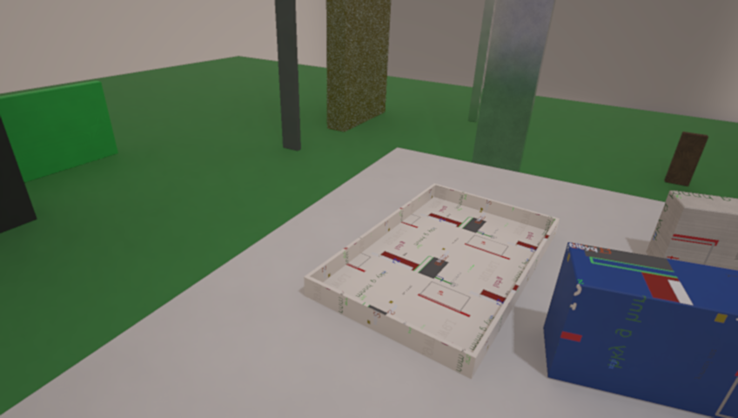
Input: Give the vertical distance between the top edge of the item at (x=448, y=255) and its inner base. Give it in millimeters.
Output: 17
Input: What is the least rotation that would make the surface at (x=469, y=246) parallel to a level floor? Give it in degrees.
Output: 0
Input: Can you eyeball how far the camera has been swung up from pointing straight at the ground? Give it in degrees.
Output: 63
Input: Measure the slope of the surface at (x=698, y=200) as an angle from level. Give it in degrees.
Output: 0
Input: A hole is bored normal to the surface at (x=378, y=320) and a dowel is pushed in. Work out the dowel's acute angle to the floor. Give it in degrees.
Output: 0
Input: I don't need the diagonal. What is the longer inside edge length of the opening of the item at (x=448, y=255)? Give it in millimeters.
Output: 239
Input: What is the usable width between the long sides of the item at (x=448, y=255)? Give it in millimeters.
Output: 145
